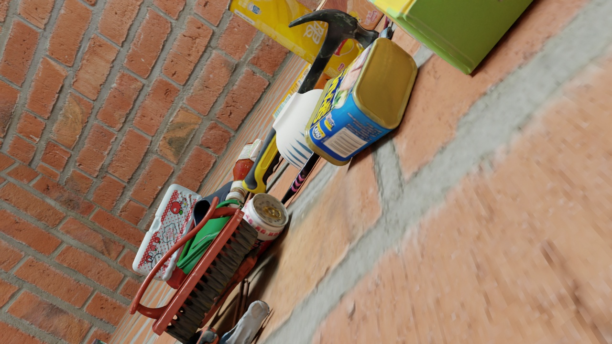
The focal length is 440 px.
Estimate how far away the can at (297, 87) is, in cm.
80.0
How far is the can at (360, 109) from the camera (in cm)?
41.8
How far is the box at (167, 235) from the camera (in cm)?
94.4
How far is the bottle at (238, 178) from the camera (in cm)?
90.1
